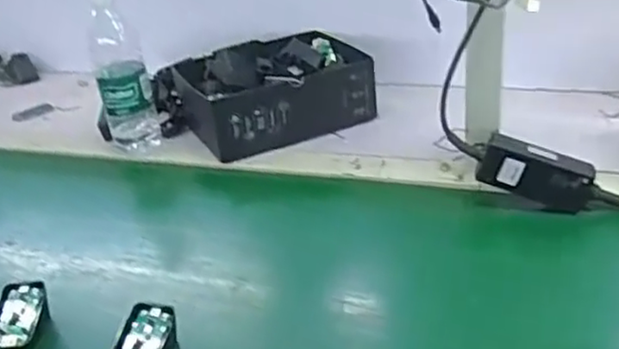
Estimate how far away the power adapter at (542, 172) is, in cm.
70.3
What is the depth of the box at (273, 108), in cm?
94.8
